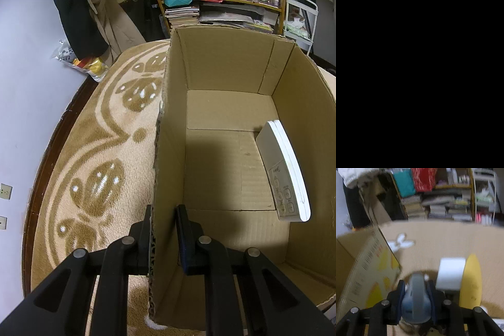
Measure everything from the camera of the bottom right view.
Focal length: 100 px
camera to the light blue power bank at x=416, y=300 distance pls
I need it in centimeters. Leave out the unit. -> 8.1
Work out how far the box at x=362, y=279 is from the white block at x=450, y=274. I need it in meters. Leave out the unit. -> 0.138
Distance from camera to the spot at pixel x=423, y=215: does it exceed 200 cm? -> no
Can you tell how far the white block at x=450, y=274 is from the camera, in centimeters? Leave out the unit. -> 17.0
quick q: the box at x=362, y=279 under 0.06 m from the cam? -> no
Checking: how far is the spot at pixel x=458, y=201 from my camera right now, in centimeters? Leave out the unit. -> 81.5
